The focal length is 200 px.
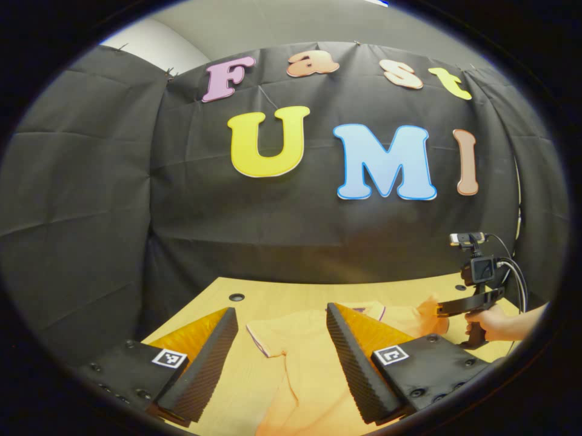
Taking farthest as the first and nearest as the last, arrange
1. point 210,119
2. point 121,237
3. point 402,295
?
point 210,119 > point 121,237 > point 402,295

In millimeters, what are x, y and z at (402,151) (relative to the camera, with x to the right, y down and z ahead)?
(461, -311, 663)

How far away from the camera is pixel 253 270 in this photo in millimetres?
818

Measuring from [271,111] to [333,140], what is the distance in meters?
0.351

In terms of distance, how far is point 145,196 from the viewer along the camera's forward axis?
89.8cm

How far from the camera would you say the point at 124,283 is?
66.9cm

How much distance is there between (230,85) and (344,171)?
2.991 ft

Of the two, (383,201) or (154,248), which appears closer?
(383,201)

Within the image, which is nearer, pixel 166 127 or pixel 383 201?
pixel 383 201

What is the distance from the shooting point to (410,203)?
67.6 centimetres

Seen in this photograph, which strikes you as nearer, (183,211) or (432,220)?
(432,220)

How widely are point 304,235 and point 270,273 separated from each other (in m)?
0.245

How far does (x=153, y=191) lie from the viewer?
90.7 cm

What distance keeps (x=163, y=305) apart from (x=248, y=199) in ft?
3.183

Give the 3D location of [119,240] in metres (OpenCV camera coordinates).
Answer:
(-0.869, 0.123, 0.695)

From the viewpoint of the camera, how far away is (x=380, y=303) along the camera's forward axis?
0.566m

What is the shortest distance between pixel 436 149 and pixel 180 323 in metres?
1.228

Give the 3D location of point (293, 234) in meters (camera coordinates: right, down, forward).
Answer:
(0.011, 0.076, 0.779)

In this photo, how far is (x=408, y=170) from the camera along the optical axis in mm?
660

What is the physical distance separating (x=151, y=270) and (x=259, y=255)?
0.725m

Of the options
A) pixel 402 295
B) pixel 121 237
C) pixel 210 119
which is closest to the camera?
pixel 402 295

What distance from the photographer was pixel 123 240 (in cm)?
72.5

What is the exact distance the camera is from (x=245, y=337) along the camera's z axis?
428mm
